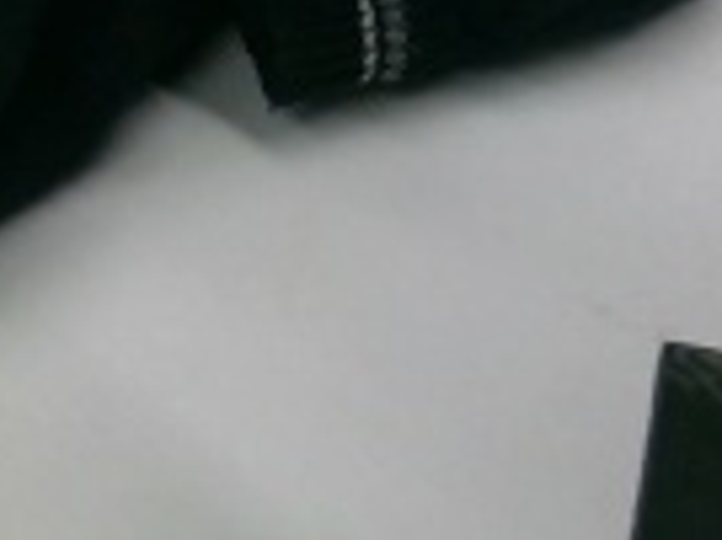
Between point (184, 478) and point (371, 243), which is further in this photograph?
point (371, 243)

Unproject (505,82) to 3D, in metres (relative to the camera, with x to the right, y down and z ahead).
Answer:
(0.024, -0.033, 0.220)

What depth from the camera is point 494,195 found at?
0.664 ft

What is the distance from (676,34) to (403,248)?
7.3 cm

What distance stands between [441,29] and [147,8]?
0.052m

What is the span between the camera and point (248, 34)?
205mm

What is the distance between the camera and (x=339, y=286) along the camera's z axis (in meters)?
0.188

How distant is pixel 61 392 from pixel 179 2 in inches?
3.23

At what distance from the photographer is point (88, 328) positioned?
7.06 inches

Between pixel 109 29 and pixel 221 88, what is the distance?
2.3 centimetres

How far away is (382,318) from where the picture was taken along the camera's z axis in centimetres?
18.4

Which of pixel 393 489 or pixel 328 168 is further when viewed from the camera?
pixel 328 168

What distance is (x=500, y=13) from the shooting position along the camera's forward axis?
21.5 cm

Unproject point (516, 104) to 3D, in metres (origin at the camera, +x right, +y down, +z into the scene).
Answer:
(0.026, -0.029, 0.217)

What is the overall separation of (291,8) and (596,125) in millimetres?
56

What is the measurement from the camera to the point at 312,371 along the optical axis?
6.96 inches

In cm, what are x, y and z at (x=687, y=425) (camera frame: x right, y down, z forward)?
(2.5, 1.2, 9.8)

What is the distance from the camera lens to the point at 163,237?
7.57 inches

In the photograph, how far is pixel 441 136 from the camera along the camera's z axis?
0.691 ft

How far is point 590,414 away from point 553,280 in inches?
0.97
